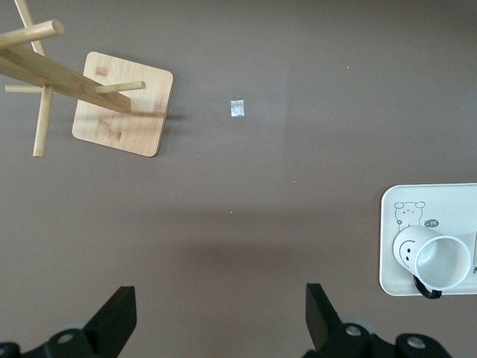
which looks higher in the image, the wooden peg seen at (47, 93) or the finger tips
the wooden peg seen at (47, 93)
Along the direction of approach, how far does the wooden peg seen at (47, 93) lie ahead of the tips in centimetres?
16.6cm
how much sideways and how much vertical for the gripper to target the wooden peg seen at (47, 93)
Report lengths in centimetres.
20.4cm left, 14.7cm up
